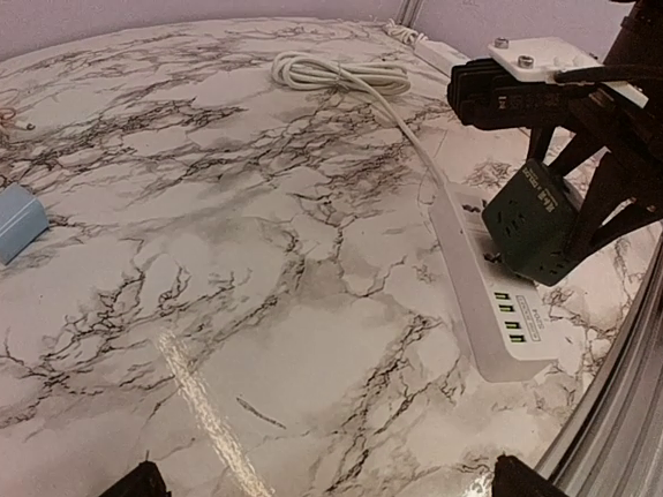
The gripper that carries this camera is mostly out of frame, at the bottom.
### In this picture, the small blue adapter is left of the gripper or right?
left

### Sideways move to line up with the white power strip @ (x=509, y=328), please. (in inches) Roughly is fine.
4 to the right

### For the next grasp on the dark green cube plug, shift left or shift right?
right

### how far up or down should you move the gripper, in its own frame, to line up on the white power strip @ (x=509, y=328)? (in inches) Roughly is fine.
1 down

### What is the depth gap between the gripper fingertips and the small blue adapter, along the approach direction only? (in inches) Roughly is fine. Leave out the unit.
5

